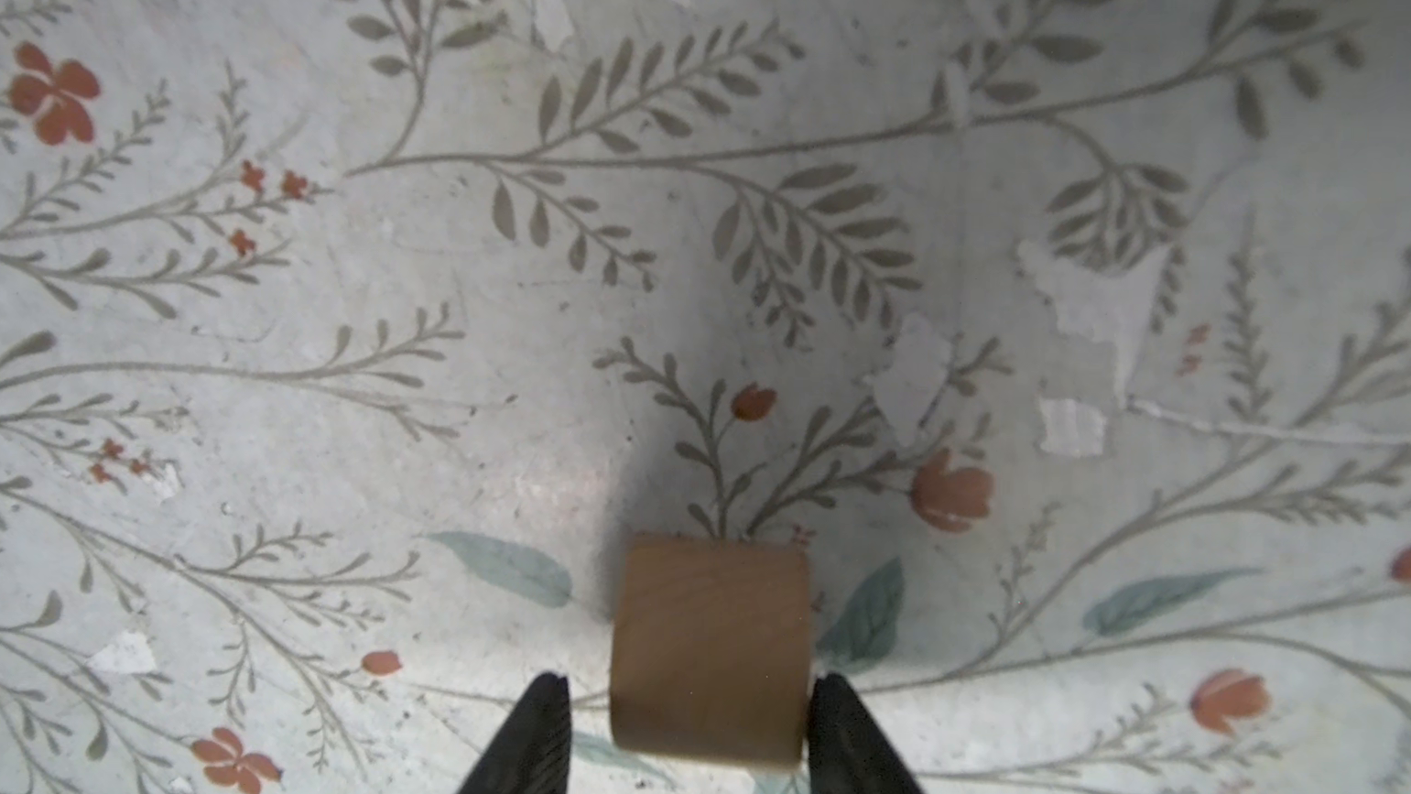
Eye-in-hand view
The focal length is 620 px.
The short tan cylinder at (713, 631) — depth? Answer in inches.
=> 3.5 in
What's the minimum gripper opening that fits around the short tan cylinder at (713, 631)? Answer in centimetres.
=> 2.9 cm
